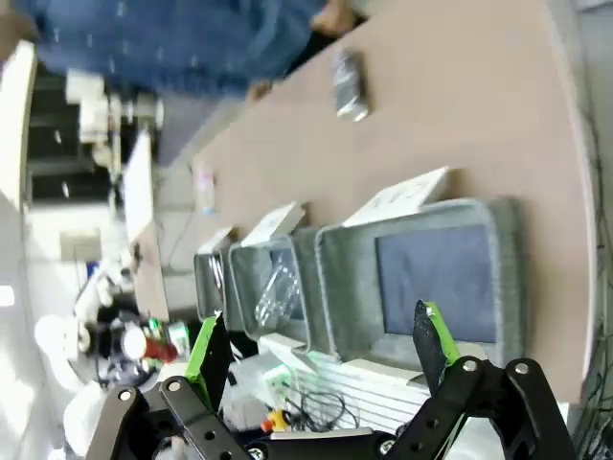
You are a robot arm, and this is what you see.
Between the point at (x=181, y=143) and the point at (x=156, y=305), the one lying at greater depth is the point at (x=181, y=143).
Between the point at (x=442, y=169) and the point at (x=44, y=185), the one lying at greater depth is the point at (x=44, y=185).
Between the point at (x=204, y=191) and the point at (x=499, y=300), the one lying at greater depth is the point at (x=204, y=191).
The distance from the camera to the point at (x=289, y=423) is 110.0 centimetres.
The estimated distance from the point at (x=156, y=305) to the point at (x=289, y=423) is 135.4 centimetres.
Between the point at (x=44, y=185) and the point at (x=442, y=169), the distance is 617.8 centimetres.
